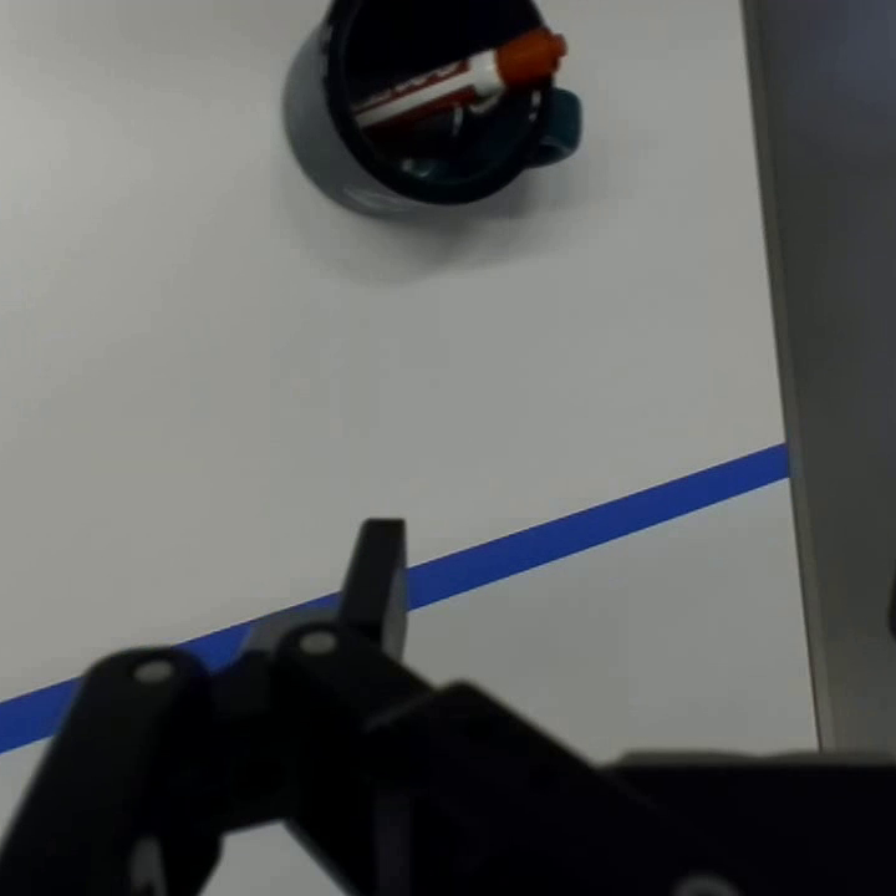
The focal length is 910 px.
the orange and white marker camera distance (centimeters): 37
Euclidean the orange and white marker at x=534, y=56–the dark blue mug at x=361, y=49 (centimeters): 7
